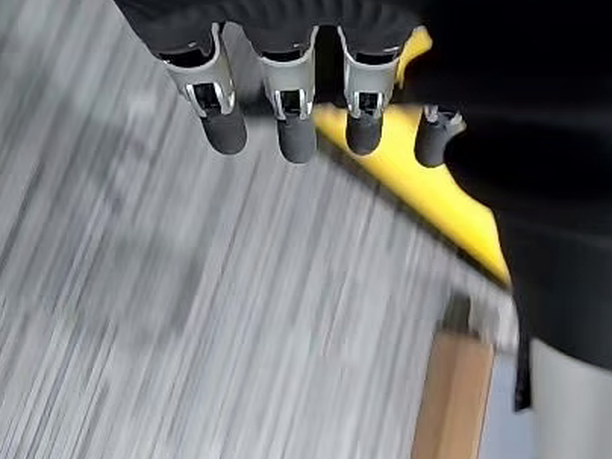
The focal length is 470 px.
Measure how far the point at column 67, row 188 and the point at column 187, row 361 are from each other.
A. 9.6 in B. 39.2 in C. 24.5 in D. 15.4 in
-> A
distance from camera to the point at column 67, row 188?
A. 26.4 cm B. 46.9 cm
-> B
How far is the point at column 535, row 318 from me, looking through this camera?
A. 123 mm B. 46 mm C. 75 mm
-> C
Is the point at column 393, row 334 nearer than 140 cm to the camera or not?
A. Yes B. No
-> A
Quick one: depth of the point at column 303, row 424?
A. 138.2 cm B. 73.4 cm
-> B
